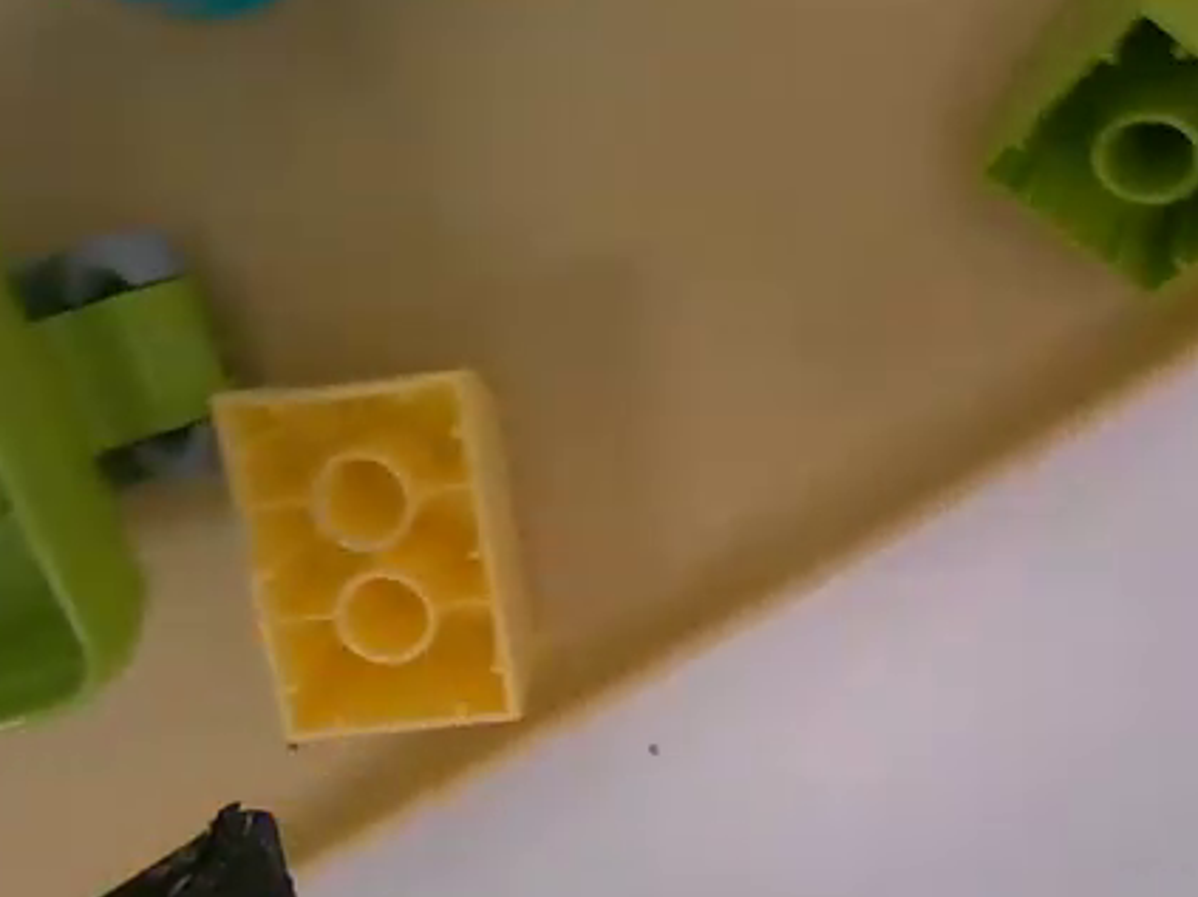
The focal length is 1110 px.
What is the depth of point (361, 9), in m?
0.149
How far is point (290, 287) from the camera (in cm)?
15.9
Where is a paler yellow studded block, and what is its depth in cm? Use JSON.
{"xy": [369, 488], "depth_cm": 14.7}
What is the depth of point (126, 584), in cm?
13.2
